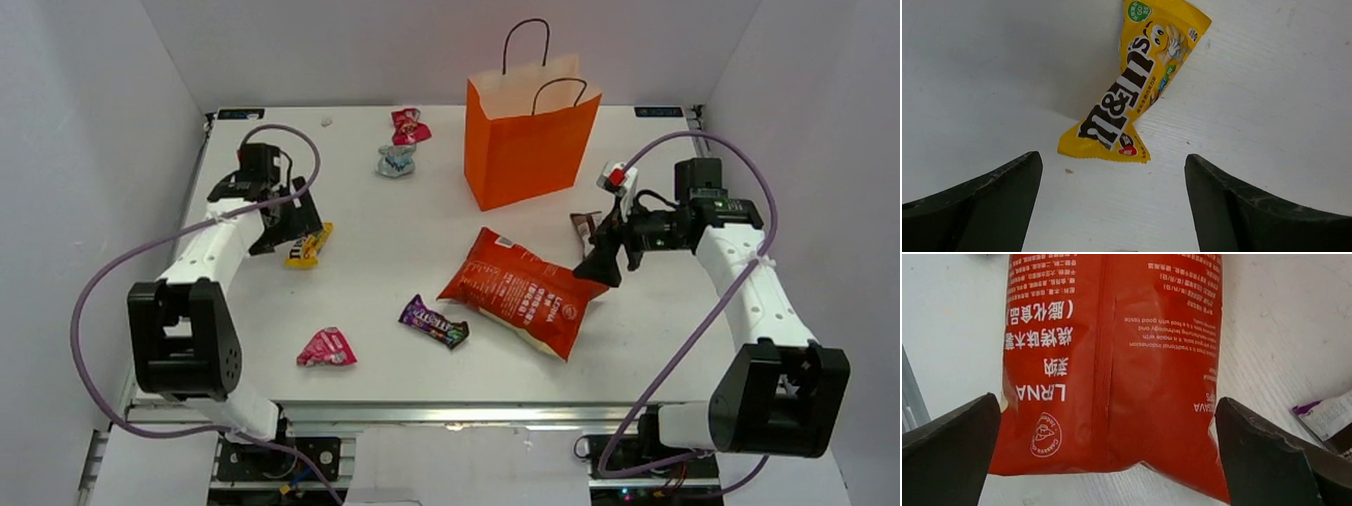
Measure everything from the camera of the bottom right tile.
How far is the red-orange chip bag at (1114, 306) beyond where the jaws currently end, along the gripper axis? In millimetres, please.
88

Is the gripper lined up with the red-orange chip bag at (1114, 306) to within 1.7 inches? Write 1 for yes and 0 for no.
1

